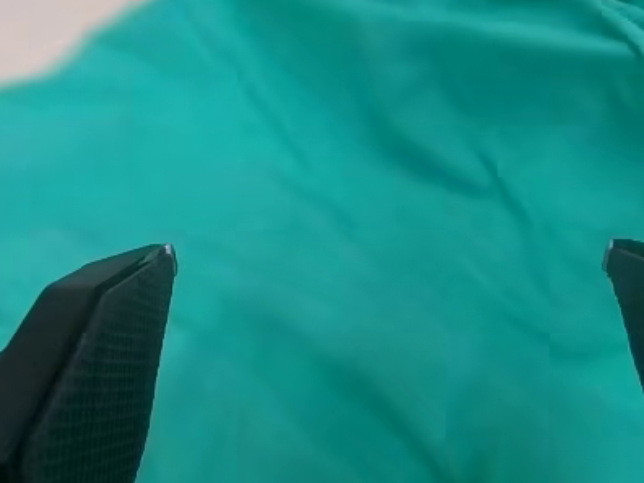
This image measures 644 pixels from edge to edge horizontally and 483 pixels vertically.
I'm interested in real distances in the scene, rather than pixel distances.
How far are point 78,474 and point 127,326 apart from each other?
0.020m

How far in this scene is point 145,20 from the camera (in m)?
0.280

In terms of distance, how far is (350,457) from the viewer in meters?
0.165

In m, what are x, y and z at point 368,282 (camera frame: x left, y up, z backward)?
(-0.014, -0.013, -0.200)

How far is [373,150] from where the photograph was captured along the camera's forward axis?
0.232m

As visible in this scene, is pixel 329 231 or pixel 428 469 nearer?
pixel 428 469

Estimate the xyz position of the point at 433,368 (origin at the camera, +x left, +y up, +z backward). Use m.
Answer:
(-0.031, -0.035, -0.180)

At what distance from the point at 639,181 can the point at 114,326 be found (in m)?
0.192

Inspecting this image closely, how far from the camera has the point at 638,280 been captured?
94 mm

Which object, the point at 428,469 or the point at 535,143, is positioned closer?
the point at 428,469

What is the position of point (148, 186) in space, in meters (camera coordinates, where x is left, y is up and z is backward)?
(0.062, 0.020, -0.231)

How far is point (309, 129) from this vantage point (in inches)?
9.47

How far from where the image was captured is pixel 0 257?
0.702 ft

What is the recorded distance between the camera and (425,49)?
0.797 feet

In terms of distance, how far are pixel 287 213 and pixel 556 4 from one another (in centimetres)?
14.3

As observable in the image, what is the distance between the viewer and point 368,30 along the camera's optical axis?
0.815 ft

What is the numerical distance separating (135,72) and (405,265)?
0.144 meters

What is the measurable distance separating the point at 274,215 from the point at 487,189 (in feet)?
0.239

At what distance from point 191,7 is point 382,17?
0.293 feet

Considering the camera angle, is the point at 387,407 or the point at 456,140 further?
the point at 456,140

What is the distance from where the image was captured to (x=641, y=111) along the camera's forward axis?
0.223 m
